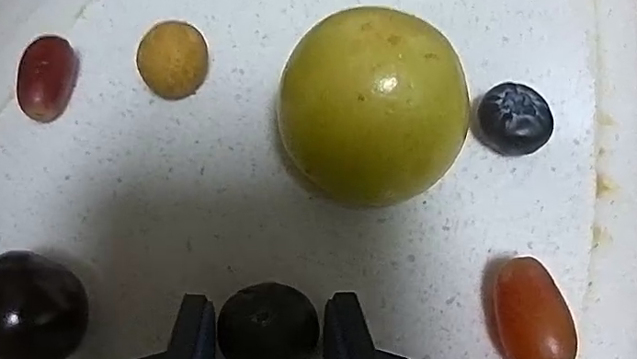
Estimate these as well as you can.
1. If you measured both the smaller amber fruit at column 170, row 53 and the yellow-green fruit at column 375, row 95, which would turn out narrower?
smaller amber fruit
2. Considering only horizontal position, should the smaller amber fruit at column 170, row 53 be moved right or left to be centred in the frame?
right
3. Hey, the place where the yellow-green fruit at column 375, row 95 is: how would the blueberry at column 513, row 116 have to move to get there, in the camera's left/right, up/down and forward/back? (in cm)
left: 4.4, up: 0.2 and back: 2.5
4. Measured from the smaller amber fruit at column 170, row 53, is the blueberry up or down in the camera frame?
down
5. Relative to the small dark fruit at column 32, row 306, where is the yellow-green fruit at column 375, row 95 along the camera's left/right, up/down and forward/back axes? (in cm)
right: 7.5, up: 4.6 and forward: 0.3
